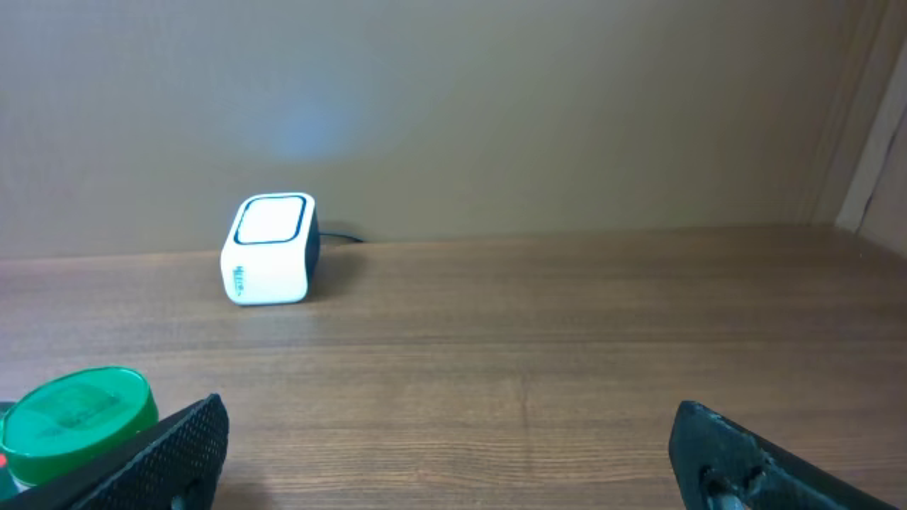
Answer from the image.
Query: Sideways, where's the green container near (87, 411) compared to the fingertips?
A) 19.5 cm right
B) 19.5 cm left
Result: B)
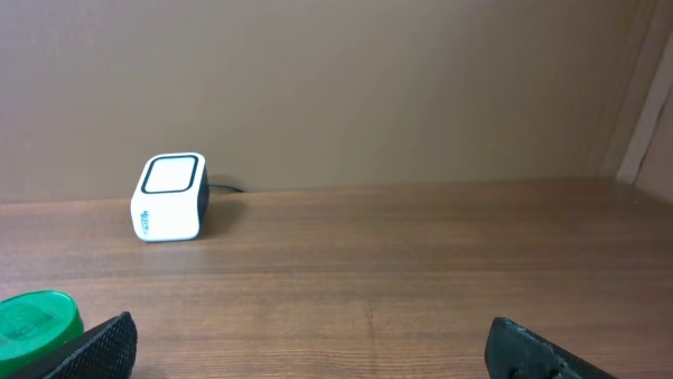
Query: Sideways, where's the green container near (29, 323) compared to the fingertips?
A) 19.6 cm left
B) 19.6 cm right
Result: A)
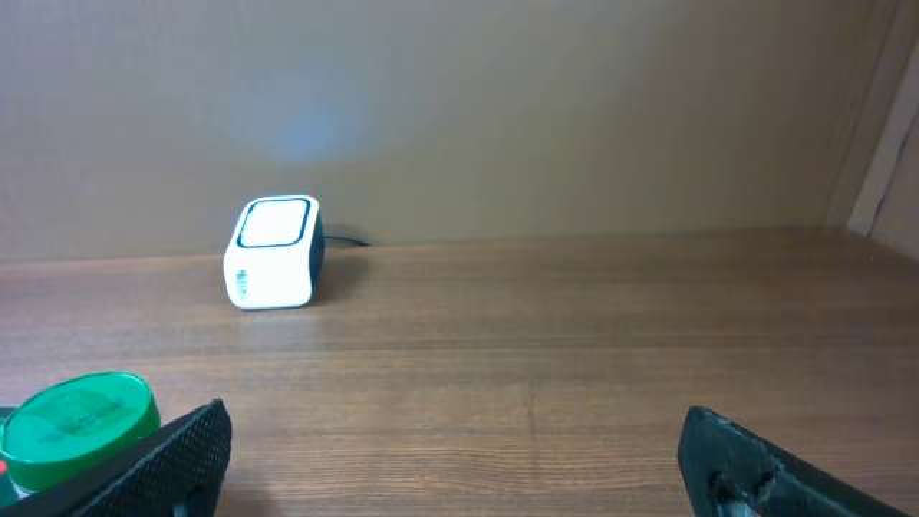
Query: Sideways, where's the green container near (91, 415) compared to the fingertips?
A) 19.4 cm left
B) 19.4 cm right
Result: A)
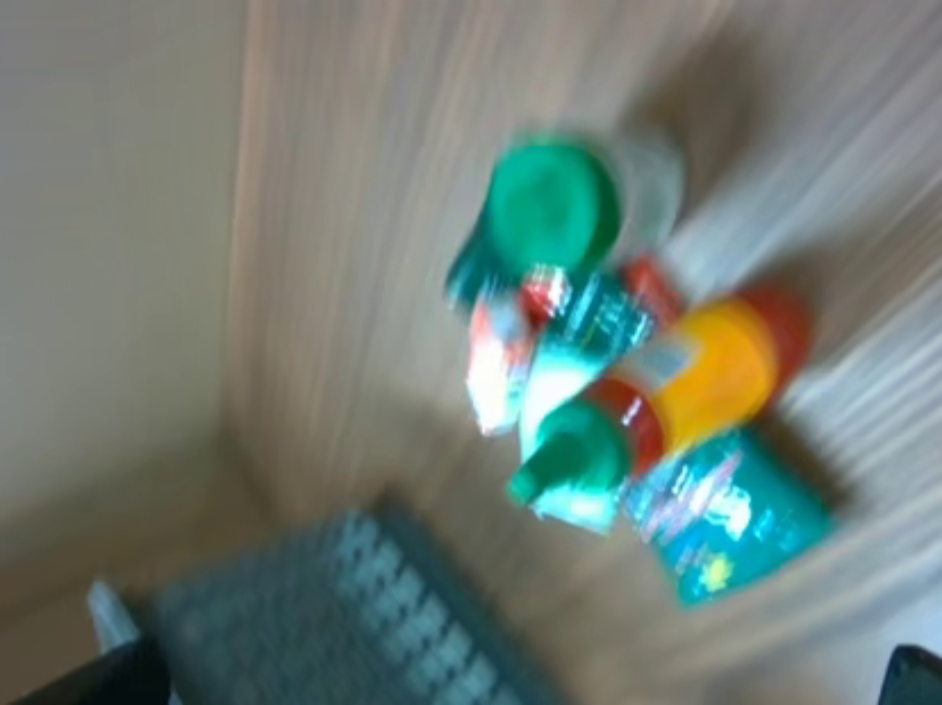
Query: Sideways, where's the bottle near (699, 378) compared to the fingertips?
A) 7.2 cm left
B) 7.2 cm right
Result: B)
